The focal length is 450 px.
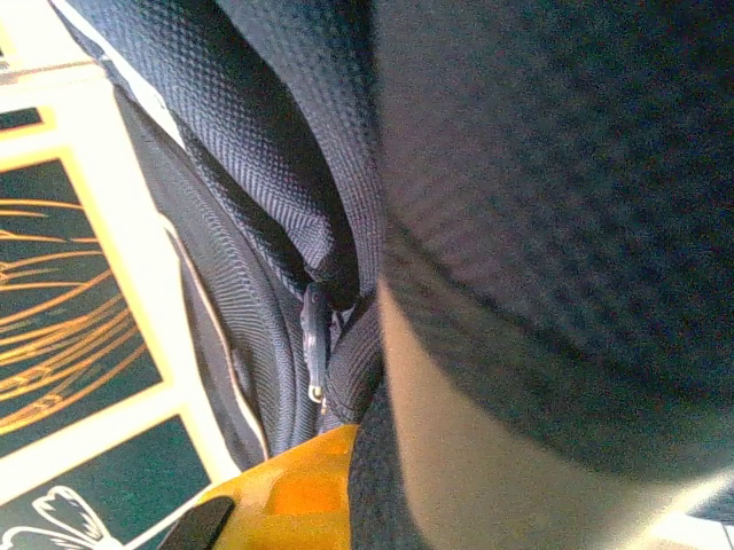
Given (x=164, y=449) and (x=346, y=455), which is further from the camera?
(x=164, y=449)

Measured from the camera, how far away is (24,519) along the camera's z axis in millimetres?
498

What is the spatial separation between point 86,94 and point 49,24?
9.5 centimetres

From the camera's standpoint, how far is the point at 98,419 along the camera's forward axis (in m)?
0.538

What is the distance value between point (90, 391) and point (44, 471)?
0.096m

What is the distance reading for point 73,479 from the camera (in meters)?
0.521

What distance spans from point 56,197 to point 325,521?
0.629 metres

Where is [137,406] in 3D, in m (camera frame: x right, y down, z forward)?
(-0.284, 0.156, 0.557)

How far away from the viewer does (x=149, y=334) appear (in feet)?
1.874

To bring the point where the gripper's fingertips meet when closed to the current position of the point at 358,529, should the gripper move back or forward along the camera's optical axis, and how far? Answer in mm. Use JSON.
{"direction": "back", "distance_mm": 38}

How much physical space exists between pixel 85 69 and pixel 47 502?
20.29 inches

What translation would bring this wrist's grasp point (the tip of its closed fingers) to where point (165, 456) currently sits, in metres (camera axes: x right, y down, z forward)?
(-0.254, 0.187, 0.470)

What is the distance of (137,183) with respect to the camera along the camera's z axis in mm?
583

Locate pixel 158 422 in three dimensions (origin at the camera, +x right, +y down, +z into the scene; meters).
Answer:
(-0.260, 0.178, 0.564)

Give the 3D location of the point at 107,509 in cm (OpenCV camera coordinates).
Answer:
(-30.7, 27.2, 53.0)

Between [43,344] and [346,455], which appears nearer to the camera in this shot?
[346,455]

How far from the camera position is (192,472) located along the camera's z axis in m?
0.572

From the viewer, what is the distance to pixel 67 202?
0.551 metres

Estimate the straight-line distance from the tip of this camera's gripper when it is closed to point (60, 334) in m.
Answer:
0.573

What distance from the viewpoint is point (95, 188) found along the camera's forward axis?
56.4 centimetres

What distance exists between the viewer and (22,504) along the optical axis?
498mm

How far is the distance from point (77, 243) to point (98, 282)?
0.175 feet

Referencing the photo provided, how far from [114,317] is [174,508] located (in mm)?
249

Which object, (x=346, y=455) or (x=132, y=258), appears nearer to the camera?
(x=346, y=455)

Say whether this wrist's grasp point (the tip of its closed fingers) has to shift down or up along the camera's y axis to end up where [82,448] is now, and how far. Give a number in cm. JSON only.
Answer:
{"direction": "down", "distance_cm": 16.4}
